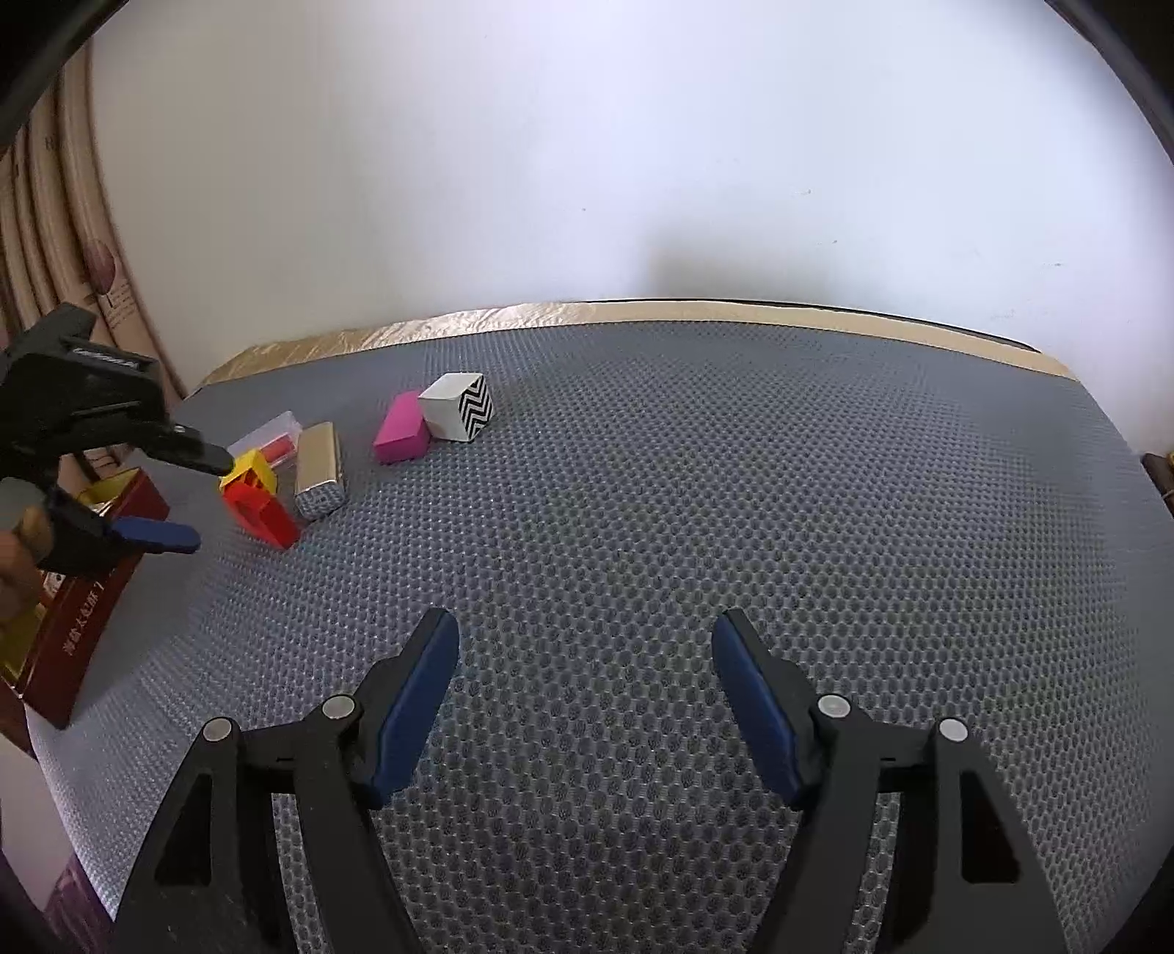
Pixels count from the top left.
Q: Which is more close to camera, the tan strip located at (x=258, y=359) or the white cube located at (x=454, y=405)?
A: white cube
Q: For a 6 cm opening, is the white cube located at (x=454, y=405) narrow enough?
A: yes
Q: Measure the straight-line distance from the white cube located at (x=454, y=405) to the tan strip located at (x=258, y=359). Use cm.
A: 55.9
